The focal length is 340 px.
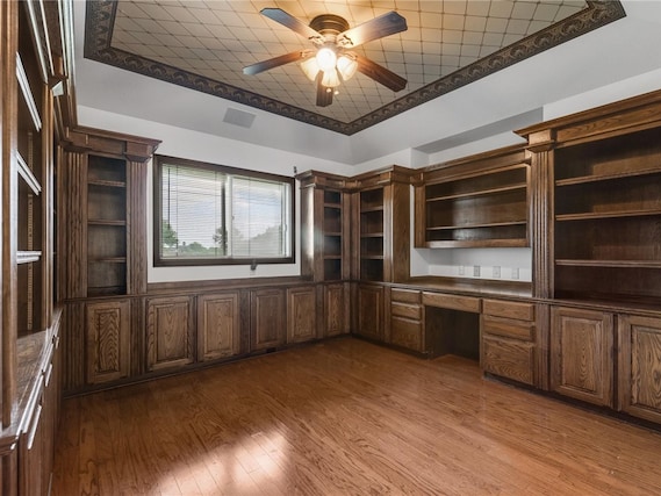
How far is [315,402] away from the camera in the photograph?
9.43 feet

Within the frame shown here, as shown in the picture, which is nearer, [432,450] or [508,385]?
[432,450]

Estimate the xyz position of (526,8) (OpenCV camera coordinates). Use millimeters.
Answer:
(1419, -1726, 2404)

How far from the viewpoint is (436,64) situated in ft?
10.3

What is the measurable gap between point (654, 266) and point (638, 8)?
179cm

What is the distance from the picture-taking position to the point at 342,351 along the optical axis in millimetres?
4286

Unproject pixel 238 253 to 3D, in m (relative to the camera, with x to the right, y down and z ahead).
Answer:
(-1.17, 0.07, 4.41)

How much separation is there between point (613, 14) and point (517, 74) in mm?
781

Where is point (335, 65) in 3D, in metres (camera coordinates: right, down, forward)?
(0.04, -1.32, 2.47)

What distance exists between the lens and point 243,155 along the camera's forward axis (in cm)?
442

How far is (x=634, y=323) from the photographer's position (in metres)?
2.39

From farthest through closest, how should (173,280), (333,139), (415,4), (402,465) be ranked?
(333,139) → (173,280) → (415,4) → (402,465)

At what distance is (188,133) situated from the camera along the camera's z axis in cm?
400

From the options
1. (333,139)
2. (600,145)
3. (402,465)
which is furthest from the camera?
(333,139)

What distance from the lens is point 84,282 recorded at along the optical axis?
10.1ft

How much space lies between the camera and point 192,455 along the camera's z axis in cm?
216

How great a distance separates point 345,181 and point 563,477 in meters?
3.99

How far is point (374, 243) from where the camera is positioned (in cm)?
520

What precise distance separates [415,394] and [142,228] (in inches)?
118

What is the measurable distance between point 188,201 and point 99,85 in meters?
1.34

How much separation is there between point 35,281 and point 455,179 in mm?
3961

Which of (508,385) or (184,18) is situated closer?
(184,18)

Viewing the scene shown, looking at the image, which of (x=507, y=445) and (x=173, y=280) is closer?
(x=507, y=445)
